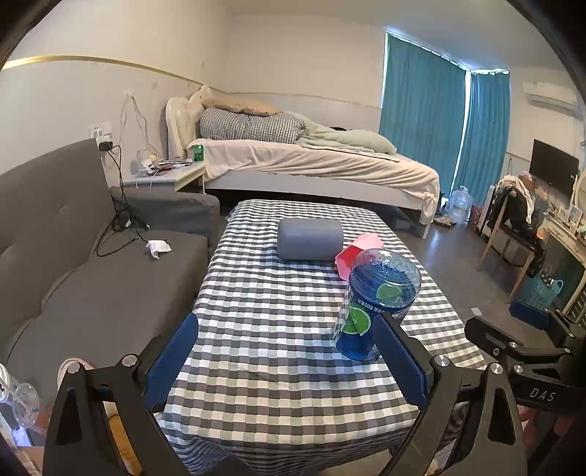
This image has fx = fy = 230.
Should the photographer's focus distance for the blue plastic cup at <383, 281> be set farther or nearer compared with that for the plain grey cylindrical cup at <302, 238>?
Nearer.

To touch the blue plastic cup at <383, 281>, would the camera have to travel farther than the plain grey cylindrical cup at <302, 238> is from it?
No.

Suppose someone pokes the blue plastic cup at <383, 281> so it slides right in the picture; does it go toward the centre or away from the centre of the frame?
Away from the centre.

